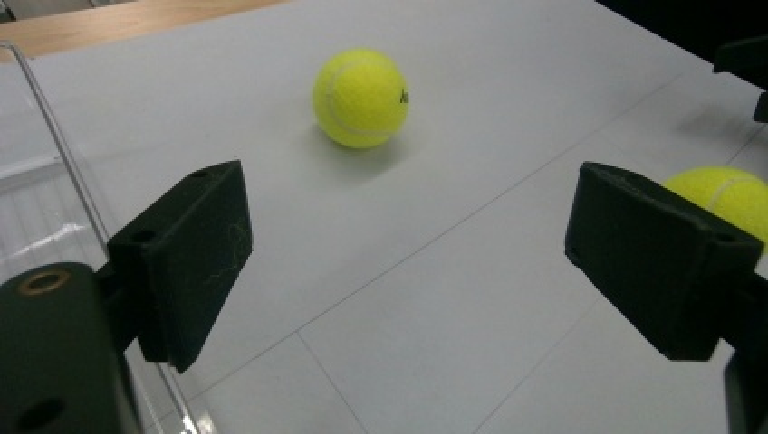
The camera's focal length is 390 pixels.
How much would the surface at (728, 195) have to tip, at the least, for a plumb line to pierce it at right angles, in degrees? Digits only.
22
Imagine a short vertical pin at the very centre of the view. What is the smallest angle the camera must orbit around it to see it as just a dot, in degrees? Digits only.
37
